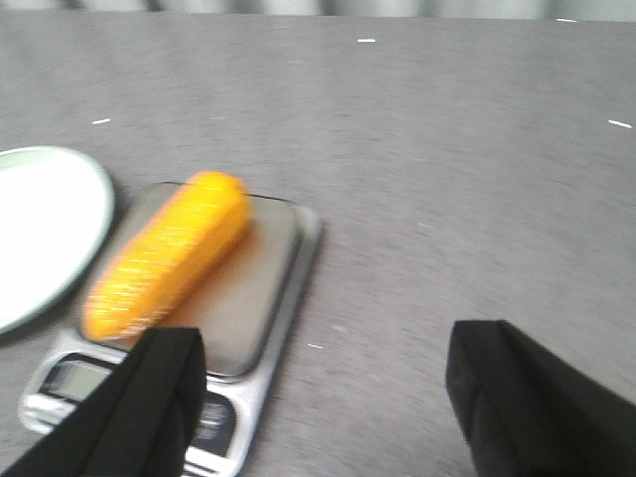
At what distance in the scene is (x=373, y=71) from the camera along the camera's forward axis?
516mm

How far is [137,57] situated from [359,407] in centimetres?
47.4

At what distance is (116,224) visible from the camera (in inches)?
16.32

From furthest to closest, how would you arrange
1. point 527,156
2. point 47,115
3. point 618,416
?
point 47,115, point 527,156, point 618,416

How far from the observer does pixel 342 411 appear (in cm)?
30.7

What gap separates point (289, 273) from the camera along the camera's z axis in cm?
34.3

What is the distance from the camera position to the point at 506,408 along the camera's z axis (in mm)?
81

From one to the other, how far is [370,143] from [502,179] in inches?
4.68

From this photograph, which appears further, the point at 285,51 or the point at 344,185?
the point at 285,51

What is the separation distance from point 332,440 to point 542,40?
45.1cm

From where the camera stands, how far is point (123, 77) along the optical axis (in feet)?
1.817

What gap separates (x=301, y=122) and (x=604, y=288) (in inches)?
11.47

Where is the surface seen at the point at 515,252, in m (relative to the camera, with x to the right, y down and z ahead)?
(0.148, 0.019, 0.363)

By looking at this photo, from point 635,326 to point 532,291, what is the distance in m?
0.064

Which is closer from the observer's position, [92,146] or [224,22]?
[92,146]

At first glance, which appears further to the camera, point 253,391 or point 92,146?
point 92,146

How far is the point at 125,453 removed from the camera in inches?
2.80

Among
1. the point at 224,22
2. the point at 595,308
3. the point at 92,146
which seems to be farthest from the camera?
the point at 224,22

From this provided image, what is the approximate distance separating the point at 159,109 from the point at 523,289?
386 millimetres

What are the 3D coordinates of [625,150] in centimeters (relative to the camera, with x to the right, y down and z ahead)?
(25.9, -6.4, 41.2)

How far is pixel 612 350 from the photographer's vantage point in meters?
0.312

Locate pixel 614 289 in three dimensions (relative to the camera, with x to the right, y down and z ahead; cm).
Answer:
(20.5, 4.3, 33.7)

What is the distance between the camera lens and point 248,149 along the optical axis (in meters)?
0.462
